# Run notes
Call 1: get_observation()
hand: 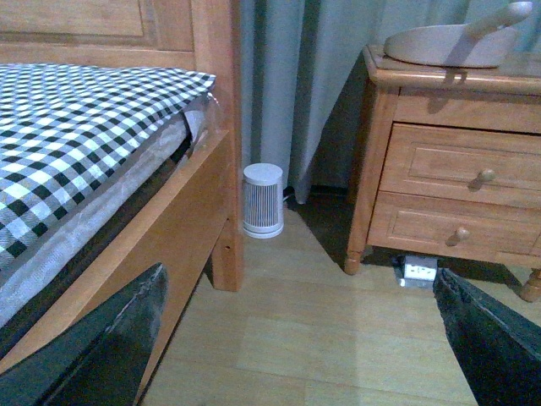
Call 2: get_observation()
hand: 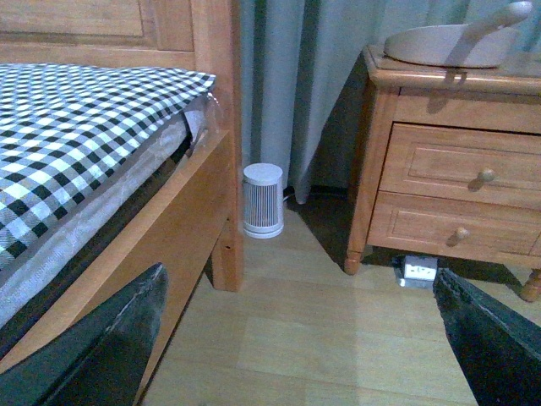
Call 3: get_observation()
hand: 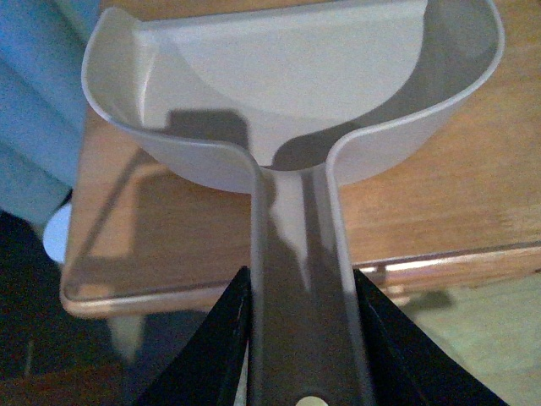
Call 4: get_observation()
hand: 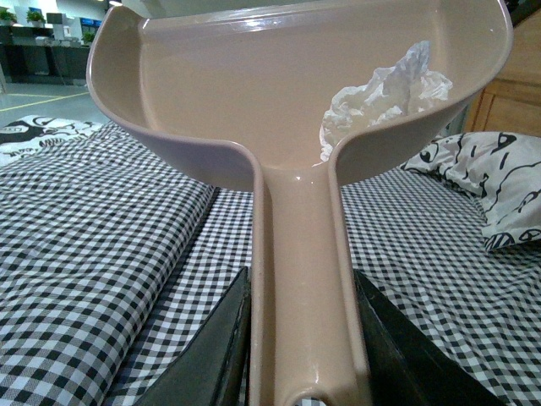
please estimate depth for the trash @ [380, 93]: 6.8 inches
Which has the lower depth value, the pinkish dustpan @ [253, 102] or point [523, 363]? Point [523, 363]
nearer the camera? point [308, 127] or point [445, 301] Point [308, 127]
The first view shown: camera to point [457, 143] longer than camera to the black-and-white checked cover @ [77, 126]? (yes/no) Yes
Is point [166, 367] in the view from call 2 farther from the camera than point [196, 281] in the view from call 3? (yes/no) Yes
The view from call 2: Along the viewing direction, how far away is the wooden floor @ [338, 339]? 28.0 inches
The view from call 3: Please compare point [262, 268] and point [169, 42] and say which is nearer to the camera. Point [262, 268]
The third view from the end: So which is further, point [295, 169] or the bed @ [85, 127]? Point [295, 169]
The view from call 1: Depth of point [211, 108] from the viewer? 21.5 inches
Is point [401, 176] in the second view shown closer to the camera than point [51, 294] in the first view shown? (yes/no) No
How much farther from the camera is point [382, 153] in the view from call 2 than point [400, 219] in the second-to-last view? 19.1 inches
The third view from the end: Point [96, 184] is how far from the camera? 10.6 inches
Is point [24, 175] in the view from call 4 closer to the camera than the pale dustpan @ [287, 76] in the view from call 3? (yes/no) No
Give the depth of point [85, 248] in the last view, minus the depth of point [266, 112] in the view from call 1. -16.3 inches
